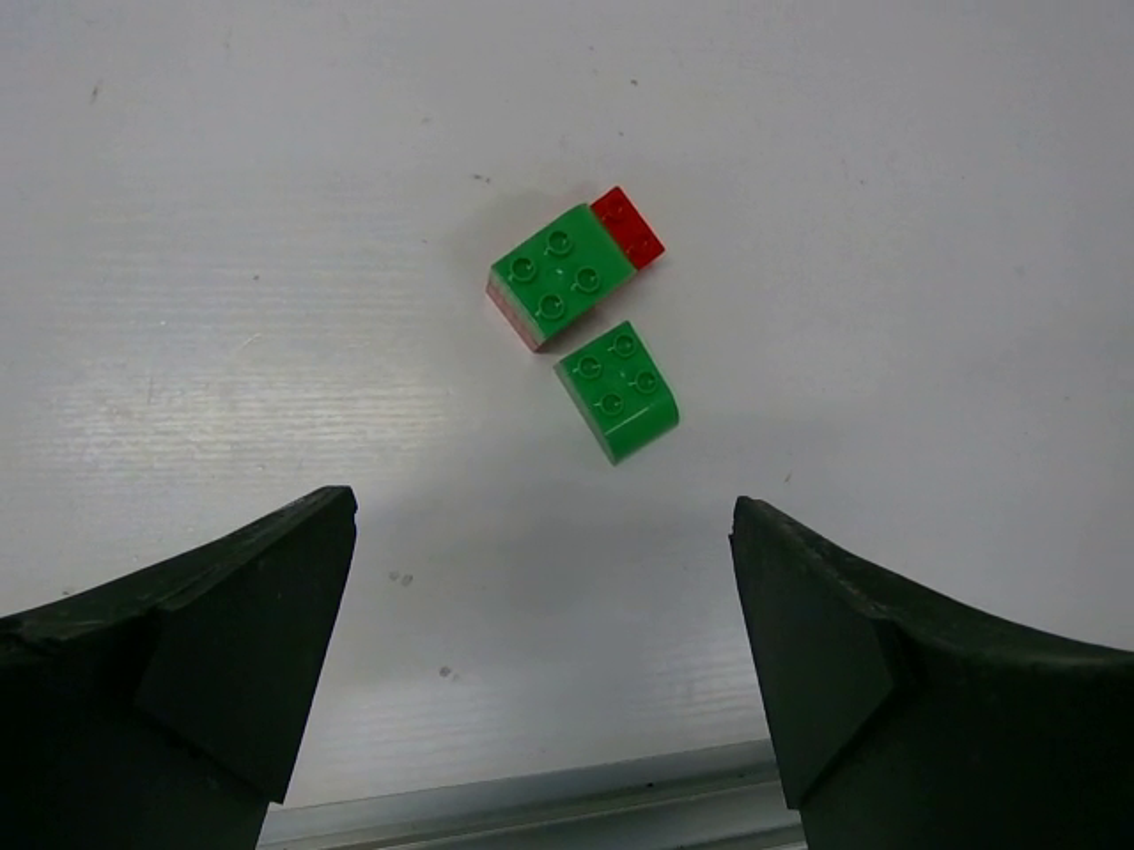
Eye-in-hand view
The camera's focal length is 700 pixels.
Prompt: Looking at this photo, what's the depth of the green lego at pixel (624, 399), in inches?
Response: It's roughly 10.4in from the lens.

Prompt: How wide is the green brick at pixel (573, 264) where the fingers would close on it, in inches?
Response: Probably around 1.2in.

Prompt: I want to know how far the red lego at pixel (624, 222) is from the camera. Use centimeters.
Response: About 26.7cm from the camera.

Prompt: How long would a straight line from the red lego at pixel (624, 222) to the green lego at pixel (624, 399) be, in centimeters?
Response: 6.8cm or so.

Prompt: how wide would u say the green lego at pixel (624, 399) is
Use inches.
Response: About 1.3in.

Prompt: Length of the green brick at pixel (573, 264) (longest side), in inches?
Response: 1.8in.

